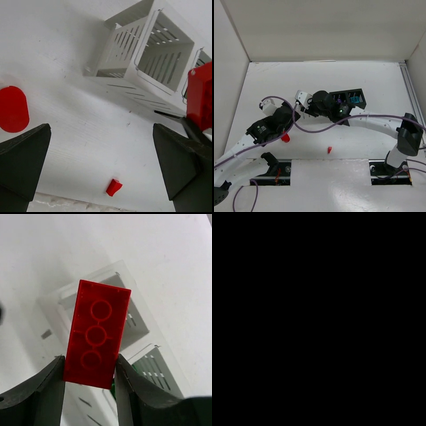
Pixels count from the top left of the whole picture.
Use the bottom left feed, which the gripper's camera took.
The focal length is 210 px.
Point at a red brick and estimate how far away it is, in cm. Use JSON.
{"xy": [96, 332], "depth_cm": 12.6}
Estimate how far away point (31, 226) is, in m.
0.331
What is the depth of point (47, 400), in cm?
9.1
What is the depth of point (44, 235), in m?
0.337
